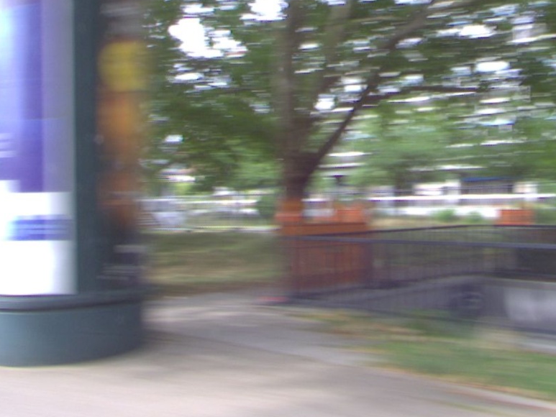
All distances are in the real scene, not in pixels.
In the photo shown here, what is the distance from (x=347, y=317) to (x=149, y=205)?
258 cm

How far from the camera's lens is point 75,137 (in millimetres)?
6116

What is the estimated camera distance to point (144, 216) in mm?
6687

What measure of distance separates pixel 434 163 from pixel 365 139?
439cm

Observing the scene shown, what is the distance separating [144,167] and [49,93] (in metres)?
1.06

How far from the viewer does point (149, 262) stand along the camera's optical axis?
6814 mm

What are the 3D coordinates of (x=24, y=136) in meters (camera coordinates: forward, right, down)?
(6.13, -2.09, -0.58)

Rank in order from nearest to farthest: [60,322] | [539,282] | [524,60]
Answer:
[60,322] < [539,282] < [524,60]

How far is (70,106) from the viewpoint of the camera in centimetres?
608

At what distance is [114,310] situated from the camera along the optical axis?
6.23m

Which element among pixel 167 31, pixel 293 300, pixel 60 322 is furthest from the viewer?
pixel 293 300

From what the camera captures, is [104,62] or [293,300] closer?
[104,62]

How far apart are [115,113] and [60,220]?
3.27 ft

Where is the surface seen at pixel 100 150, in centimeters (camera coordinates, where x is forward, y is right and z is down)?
(624, -150, -48)

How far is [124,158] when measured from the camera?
6.38 m

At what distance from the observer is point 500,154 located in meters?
30.5

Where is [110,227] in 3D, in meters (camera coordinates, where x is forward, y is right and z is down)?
(6.25, -1.42, 0.15)

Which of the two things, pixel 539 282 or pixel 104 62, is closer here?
pixel 104 62

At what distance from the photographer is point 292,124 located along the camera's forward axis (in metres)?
19.3

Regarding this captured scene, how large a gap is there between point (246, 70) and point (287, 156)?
10270mm

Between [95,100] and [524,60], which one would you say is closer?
[95,100]

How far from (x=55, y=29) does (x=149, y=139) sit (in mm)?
1274

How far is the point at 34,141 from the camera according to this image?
611 centimetres
